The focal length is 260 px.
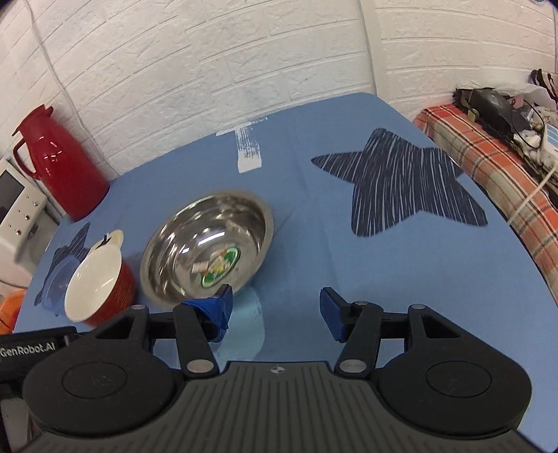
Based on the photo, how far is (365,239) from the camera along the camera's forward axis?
0.25 m

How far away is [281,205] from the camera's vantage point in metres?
0.32

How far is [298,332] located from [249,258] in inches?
3.56

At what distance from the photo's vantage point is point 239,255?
26.4cm

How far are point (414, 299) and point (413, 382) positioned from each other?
16.9 centimetres

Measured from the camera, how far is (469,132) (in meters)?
0.43

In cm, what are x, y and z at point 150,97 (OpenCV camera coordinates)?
(-27.7, -28.1, 46.5)

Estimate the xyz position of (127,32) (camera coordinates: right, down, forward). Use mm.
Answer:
(-307, -396, 347)

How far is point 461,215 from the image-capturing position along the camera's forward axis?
0.23 meters

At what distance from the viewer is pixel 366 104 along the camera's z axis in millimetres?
447

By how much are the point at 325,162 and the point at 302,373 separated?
0.33m

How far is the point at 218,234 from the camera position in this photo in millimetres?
281

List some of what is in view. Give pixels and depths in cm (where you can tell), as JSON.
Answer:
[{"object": "handle", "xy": [18, 158]}, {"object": "white brick wall", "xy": [209, 52], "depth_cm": 42.1}]

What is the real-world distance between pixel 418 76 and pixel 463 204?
1.417 feet

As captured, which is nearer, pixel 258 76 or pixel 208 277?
pixel 208 277

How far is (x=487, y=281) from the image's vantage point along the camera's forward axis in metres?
0.17

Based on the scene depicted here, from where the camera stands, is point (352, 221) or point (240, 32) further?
point (240, 32)

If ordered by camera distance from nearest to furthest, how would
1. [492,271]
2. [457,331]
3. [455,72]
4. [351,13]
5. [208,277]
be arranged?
[457,331] < [492,271] < [208,277] < [351,13] < [455,72]
